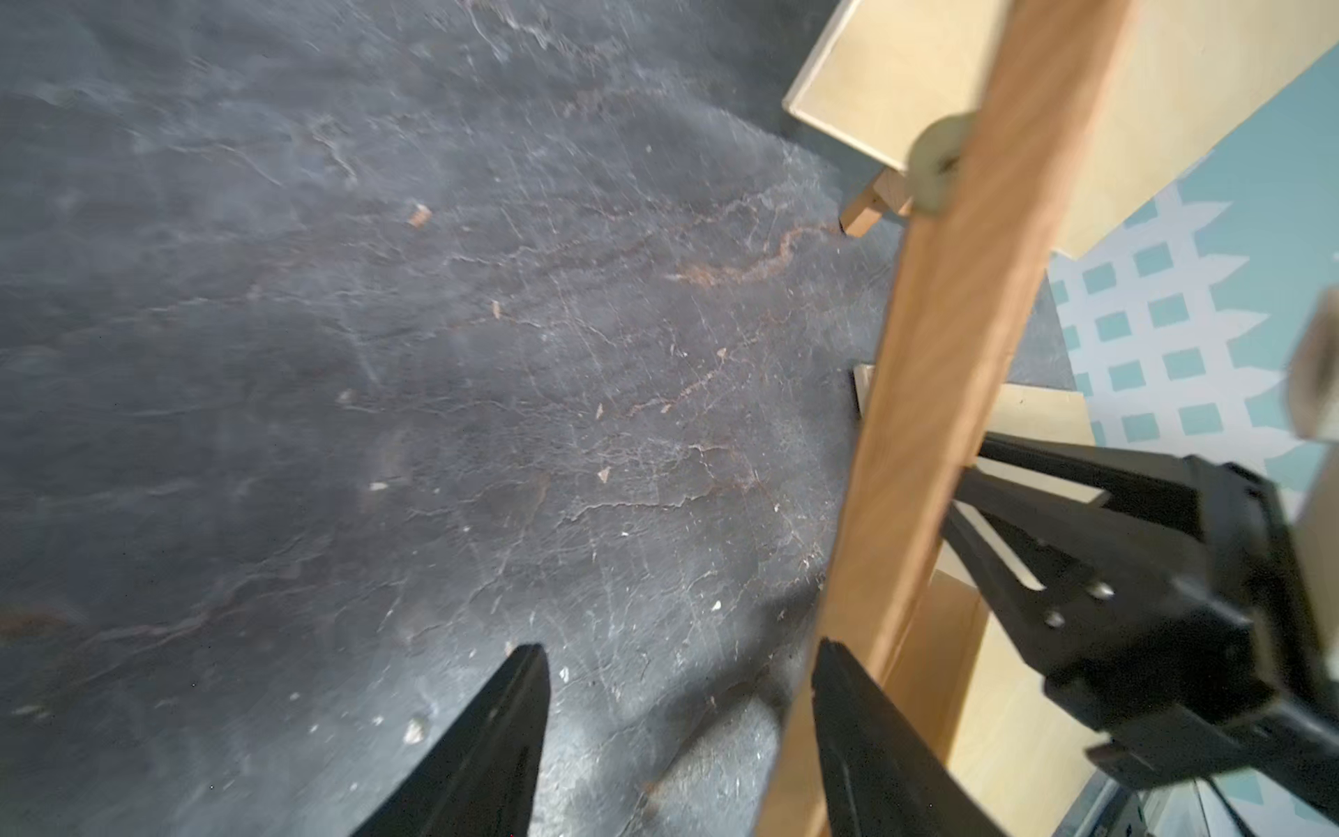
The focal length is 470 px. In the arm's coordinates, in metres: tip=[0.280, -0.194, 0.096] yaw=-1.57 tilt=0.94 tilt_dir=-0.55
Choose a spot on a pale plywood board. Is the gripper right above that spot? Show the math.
Pale plywood board: at (899, 59)
Going straight down, the gripper lands at: (536, 624)
Gap right in the picture ≈ 0.122 m
Gap up in the picture ≈ 0.231 m
Picture right, in the arm's axes = (cos(yaw), sin(yaw)) = (cos(-1.57), sin(-1.57)) = (0.001, -1.000)
Picture up, in the arm's axes = (-sin(yaw), cos(yaw)) = (1.000, 0.001)
Move = gap right × picture right + gap up × picture up = 0.122 × (0.001, -1.000) + 0.231 × (1.000, 0.001) = (0.231, -0.122) m
Goal = tip + move = (0.280, -0.194) + (0.231, -0.122) = (0.511, -0.316) m
Length of the move = √(0.231² + (-0.122)²) = 0.261 m
Lined up (within 0.02 m)? 0.261 ≥ 0.02, so no
